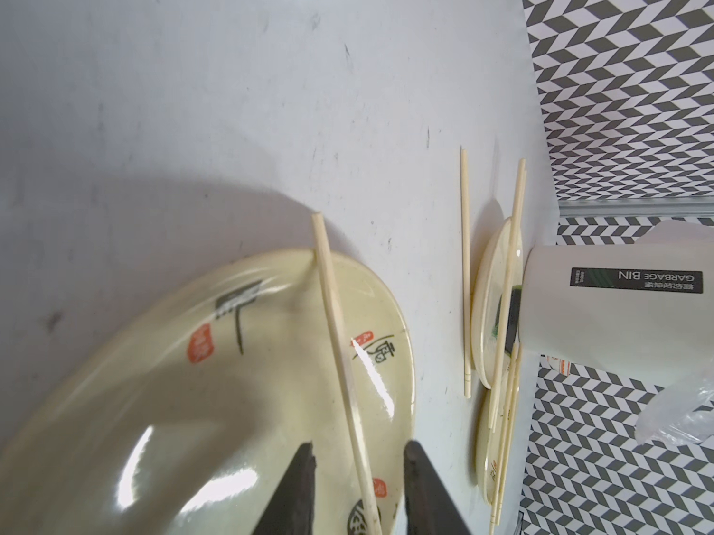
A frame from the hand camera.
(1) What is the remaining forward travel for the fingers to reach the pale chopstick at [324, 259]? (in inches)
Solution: 1.4 inches.
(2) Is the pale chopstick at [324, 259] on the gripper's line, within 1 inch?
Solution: No.
